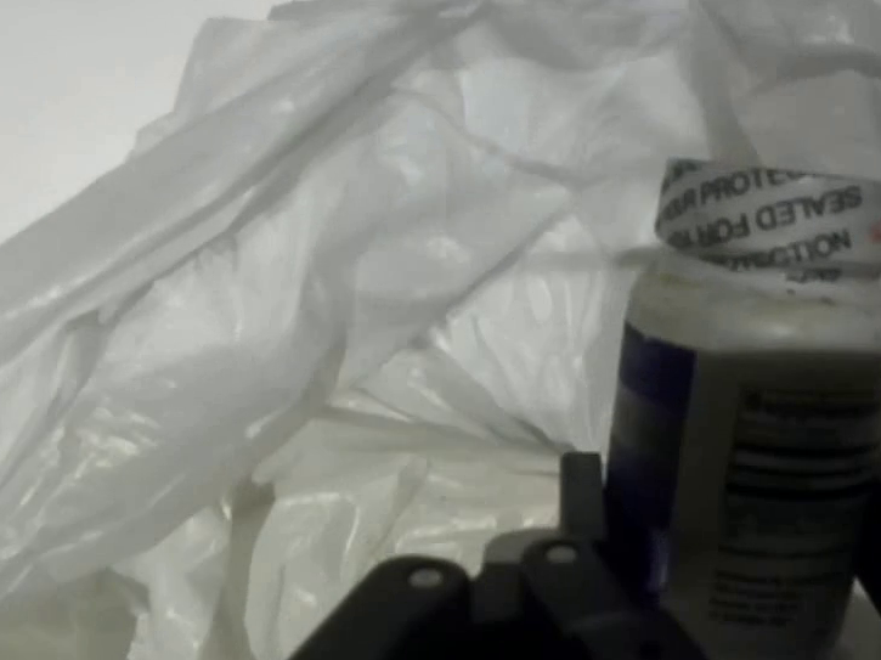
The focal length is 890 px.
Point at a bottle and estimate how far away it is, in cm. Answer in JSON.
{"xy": [764, 321], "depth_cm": 12.9}
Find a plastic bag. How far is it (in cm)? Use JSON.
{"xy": [252, 385], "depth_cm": 20.2}
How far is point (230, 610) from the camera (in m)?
0.24
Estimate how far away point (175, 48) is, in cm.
21.4
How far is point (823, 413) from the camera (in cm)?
13.2
